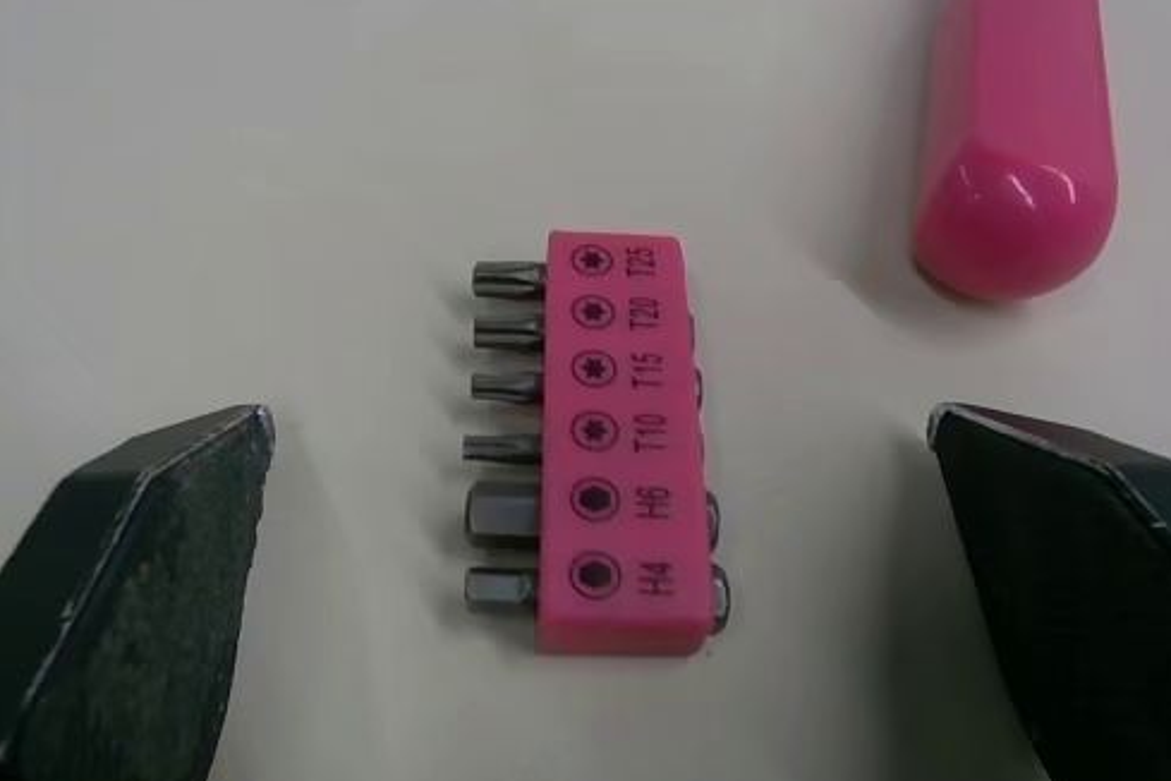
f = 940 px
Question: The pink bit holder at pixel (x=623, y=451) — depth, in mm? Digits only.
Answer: 92

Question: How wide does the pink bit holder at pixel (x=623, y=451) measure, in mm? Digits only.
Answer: 25

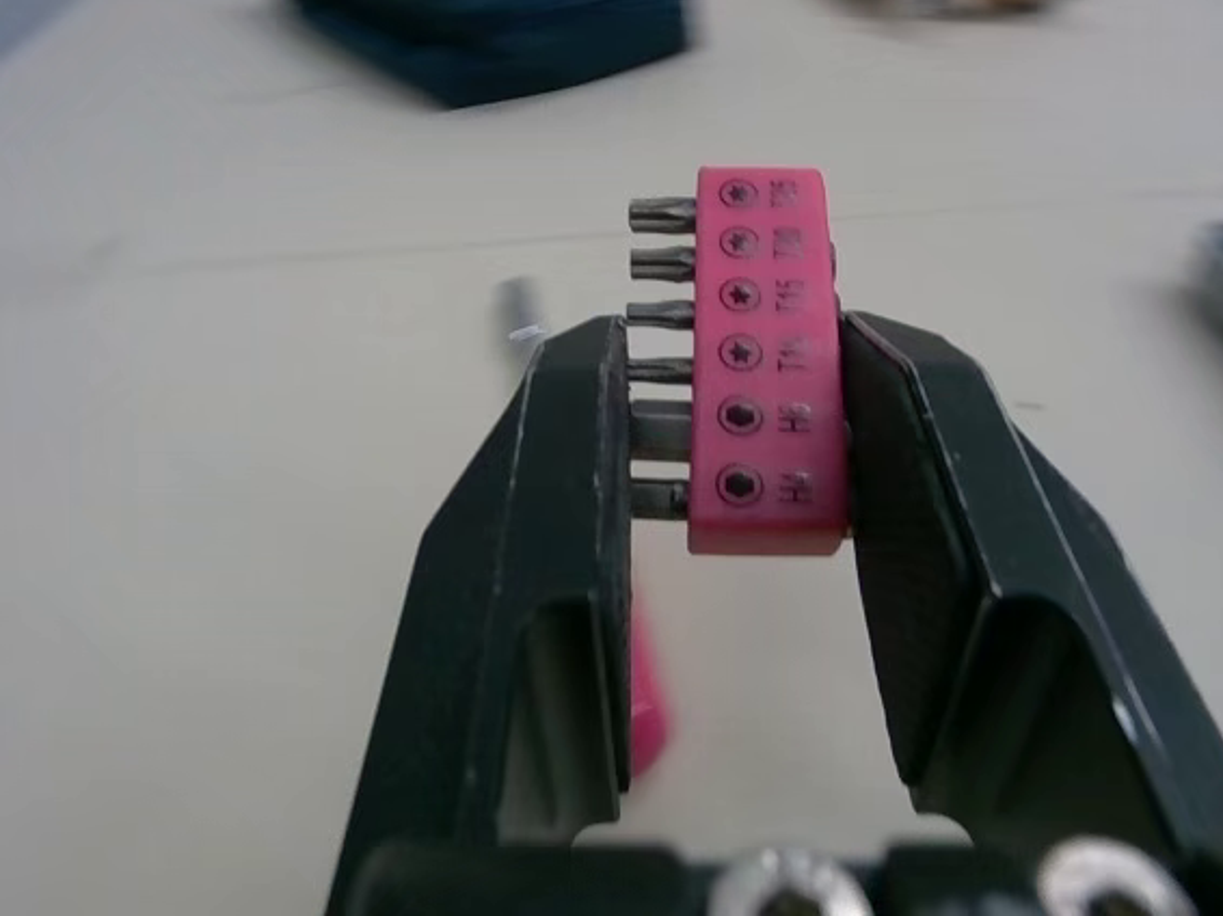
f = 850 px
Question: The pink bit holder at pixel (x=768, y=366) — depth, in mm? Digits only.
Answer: 88

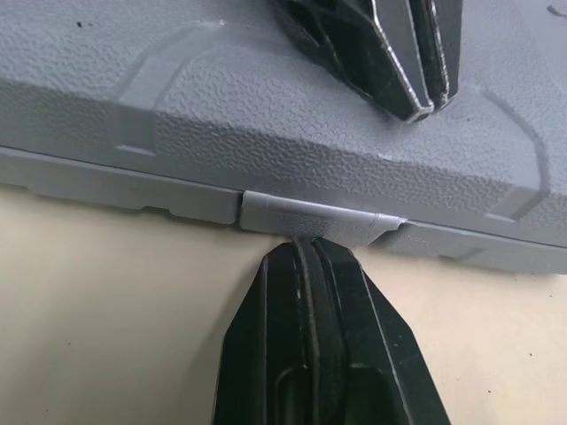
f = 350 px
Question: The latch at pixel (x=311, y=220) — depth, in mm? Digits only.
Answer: 86

